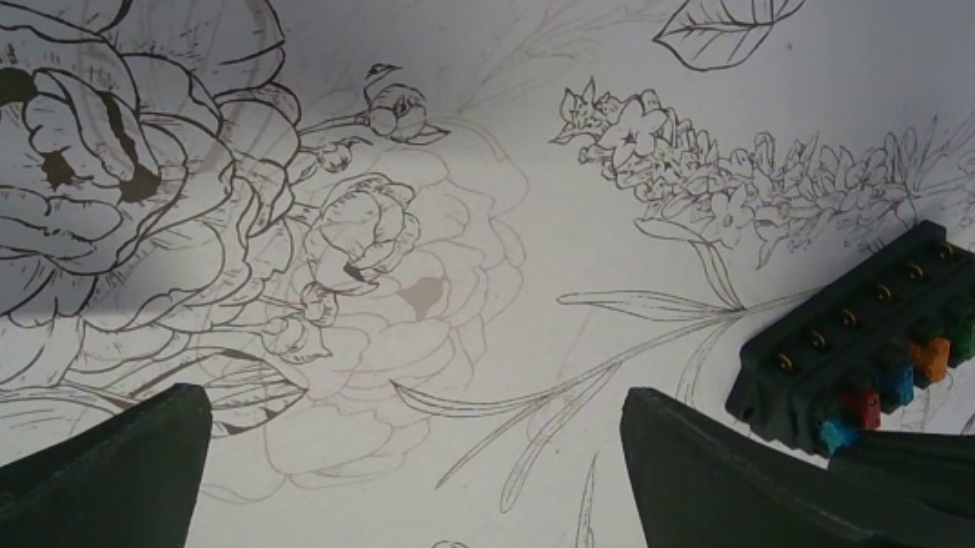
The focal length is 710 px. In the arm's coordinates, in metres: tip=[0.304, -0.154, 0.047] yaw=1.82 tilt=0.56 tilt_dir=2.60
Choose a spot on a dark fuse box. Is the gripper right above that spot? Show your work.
Dark fuse box: pixel (912, 313)
Going straight down, the gripper lands at: (330, 311)
Error right in the image ≈ 0.208 m
Error up in the image ≈ -0.034 m
Image right, in the arm's axes = (cos(yaw), sin(yaw)) = (cos(1.82), sin(1.82)) = (-0.247, 0.969)
Image up, in the arm's axes = (-sin(yaw), cos(yaw)) = (-0.969, -0.247)
Move = error right · image right + error up · image up = 0.208 · (-0.247, 0.969) + (-0.034) · (-0.969, -0.247) = (-0.018, 0.210) m
Target = tip + move = (0.304, -0.154) + (-0.018, 0.210) = (0.286, 0.056) m
Length of the move = √((-0.018)² + 0.210²) = 0.211 m
Lined up (within 0.02 m)? 0.211 ≥ 0.02, so no
